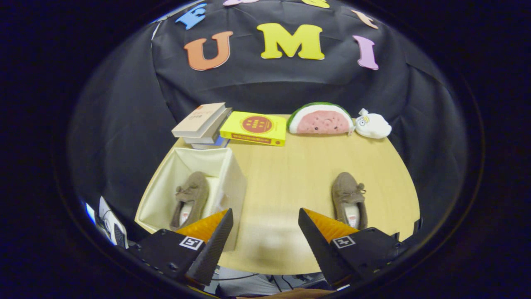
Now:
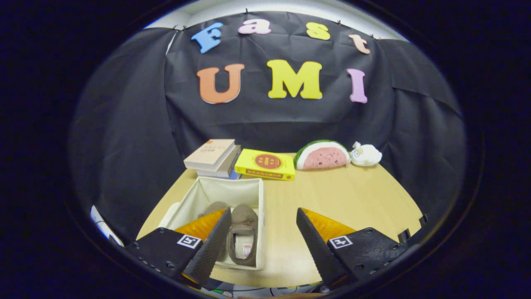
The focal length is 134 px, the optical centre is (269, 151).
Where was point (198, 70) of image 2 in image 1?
[185, 44]
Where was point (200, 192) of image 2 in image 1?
[177, 163]
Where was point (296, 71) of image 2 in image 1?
[291, 33]
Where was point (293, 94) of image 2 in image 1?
[290, 54]
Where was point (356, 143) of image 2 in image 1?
[363, 110]
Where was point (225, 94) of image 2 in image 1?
[214, 60]
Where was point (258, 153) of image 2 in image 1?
[247, 115]
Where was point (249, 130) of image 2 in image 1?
[242, 91]
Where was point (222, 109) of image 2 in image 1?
[213, 73]
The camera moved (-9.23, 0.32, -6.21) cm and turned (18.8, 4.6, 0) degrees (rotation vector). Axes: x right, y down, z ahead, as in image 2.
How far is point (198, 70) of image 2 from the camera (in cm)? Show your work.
In image 1: (185, 44)
Lens distortion: too large to triangulate
Depth by eye ~ 69.8 cm
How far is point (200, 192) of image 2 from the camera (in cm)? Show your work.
In image 1: (177, 163)
Lens distortion: too large to triangulate
Depth by eye ~ 33.4 cm
